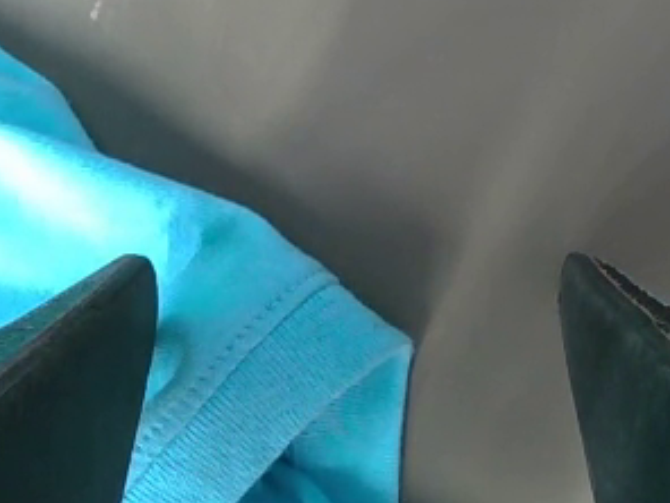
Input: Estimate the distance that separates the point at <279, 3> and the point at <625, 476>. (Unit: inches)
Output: 3.6 in
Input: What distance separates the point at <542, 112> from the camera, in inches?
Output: 5.6 in
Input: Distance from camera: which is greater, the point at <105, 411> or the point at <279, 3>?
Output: The point at <279, 3>
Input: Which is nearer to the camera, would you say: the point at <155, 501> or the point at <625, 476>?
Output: The point at <625, 476>
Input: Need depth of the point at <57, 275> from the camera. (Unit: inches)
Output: 6.5 in
